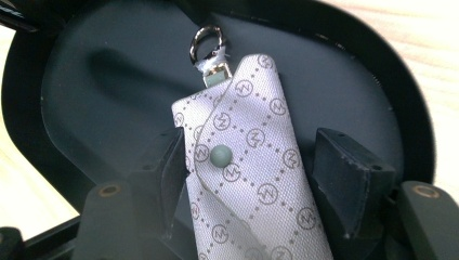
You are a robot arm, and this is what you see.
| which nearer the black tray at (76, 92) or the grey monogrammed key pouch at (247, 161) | grey monogrammed key pouch |
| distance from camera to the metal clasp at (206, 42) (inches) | 6.1 |
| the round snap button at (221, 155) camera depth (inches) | 4.2 |
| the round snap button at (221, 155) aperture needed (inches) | 0.4 |
